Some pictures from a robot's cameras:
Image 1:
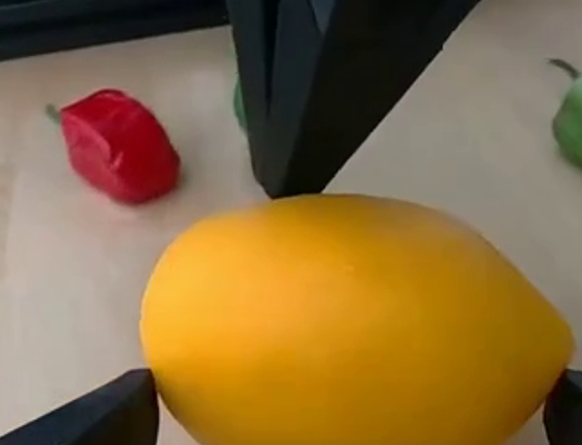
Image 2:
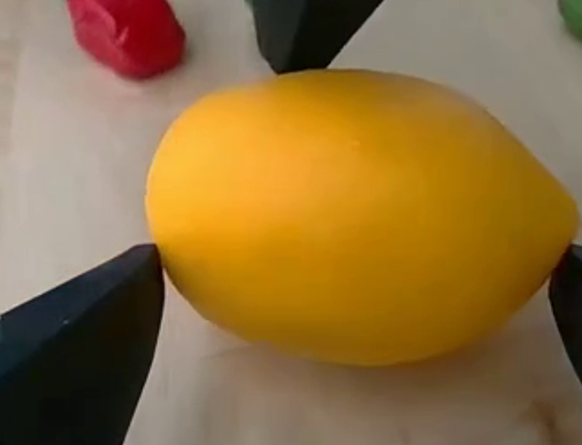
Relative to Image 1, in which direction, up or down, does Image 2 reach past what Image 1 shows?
down

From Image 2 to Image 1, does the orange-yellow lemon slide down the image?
yes

